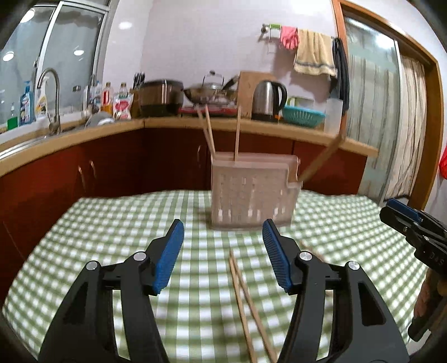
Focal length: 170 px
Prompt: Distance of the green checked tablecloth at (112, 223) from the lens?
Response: about 0.316 m

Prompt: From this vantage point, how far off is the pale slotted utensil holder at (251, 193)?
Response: about 0.305 m

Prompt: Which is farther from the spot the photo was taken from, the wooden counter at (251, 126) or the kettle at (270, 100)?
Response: the kettle

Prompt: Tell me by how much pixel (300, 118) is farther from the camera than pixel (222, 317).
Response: about 0.667 m

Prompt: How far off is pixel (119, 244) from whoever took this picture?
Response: about 0.264 m

